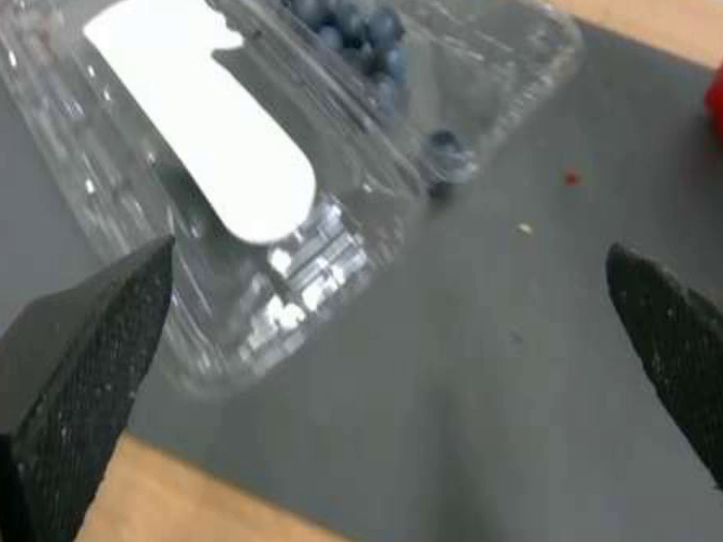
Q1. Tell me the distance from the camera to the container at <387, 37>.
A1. Roughly 25.6 cm

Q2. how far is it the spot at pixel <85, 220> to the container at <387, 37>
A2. Roughly 15.4 cm

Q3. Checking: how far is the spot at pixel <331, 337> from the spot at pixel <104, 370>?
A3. Roughly 8.8 cm

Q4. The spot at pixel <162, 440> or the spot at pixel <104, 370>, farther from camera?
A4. The spot at pixel <162, 440>

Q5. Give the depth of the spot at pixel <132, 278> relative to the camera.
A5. Roughly 10.0 cm

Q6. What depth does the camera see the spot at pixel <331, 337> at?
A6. Roughly 17.0 cm

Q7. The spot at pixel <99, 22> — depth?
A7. Roughly 21.0 cm

